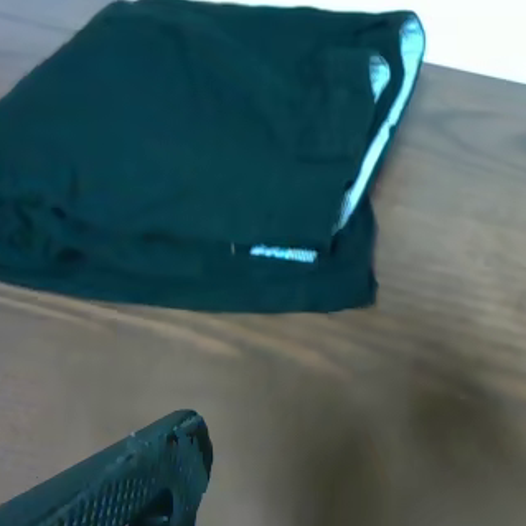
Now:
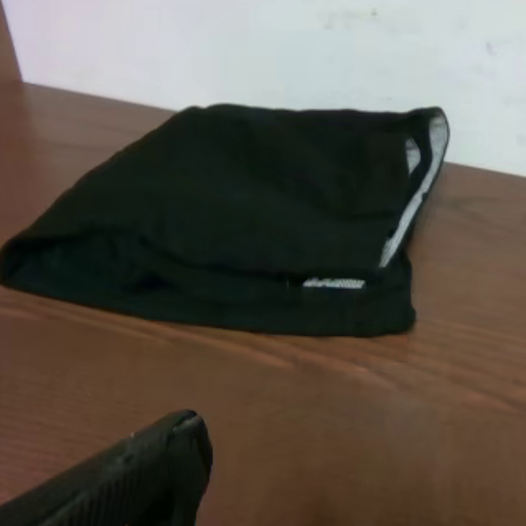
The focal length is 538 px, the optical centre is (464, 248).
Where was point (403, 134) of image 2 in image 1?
[366, 49]
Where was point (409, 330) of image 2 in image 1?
[369, 303]
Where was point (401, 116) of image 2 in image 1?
[369, 18]
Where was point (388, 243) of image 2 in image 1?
[347, 197]
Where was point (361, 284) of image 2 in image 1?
[313, 256]
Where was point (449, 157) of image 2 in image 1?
[430, 57]
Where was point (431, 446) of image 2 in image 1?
[385, 447]
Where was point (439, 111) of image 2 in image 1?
[412, 14]
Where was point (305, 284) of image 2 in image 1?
[252, 252]
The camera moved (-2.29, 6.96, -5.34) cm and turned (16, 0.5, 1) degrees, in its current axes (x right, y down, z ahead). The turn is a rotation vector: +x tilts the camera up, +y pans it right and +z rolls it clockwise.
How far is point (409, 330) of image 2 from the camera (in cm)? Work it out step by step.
In image 1: (369, 303)
Lens distortion: small
Without the rotation = (369, 303) rotated by (-16, -0.5, -1) degrees = (360, 466)
Shift in y = 466 - 330 = 136 px
Pixels from centre = 466 - 248 = 218 px
Depth = (focal length * move down - pixels from centre * move ahead) / shift = (538 * 6.96 - 218 * (-5.34)) / 136 = (3744.48 - (-1164.12)) / 136 = 4908.6 / 136 = 36.1 cm
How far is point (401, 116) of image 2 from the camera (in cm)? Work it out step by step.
In image 1: (369, 18)
Lens distortion: small
Without the rotation = (369, 18) rotated by (-16, -0.5, -1) degrees = (369, 182)
Shift in y = 182 - 116 = 66 px
Pixels from centre = 182 - 248 = -66 px
Depth = (focal length * move down - pixels from centre * move ahead) / shift = (538 * 6.96 - (-66) * (-5.34)) / 66 = (3744.48 - 352.44) / 66 = 3392.04 / 66 = 51.4 cm
